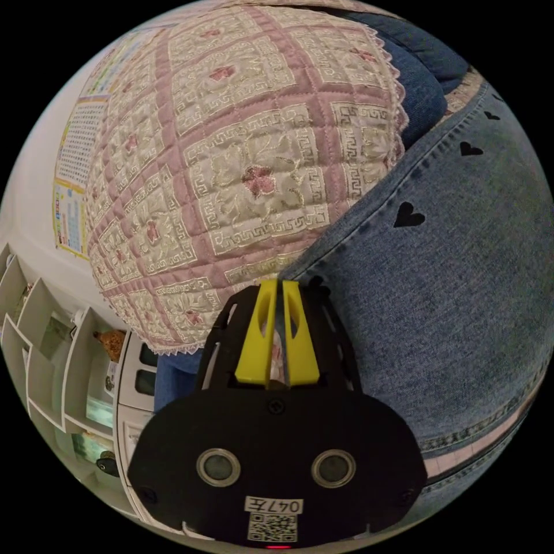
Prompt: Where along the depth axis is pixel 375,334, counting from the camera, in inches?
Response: 6.2 in

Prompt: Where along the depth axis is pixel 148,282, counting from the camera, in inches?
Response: 10.6 in

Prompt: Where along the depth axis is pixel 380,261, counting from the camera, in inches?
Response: 7.1 in

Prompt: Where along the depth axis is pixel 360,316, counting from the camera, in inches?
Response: 7.2 in

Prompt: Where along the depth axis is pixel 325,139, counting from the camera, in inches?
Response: 5.0 in

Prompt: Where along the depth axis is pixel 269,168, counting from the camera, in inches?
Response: 5.9 in

